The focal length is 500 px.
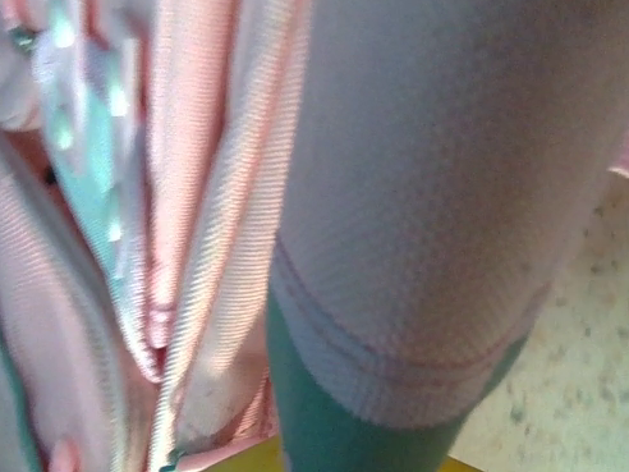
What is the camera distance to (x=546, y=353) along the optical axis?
116mm

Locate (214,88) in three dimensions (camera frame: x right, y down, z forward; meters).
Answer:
(-0.022, -0.032, 0.112)

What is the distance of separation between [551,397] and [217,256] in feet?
0.281

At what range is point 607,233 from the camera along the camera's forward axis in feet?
0.342

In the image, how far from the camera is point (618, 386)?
0.345 ft

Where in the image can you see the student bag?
[432, 209]

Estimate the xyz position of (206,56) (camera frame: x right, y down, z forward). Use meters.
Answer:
(-0.023, -0.038, 0.110)

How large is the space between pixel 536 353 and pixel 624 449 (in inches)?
1.07

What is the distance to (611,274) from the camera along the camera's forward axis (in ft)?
0.342

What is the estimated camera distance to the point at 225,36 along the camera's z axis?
0.356 ft

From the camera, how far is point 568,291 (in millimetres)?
111

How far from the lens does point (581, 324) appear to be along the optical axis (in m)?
0.110

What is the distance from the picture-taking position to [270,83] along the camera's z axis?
3.87 inches
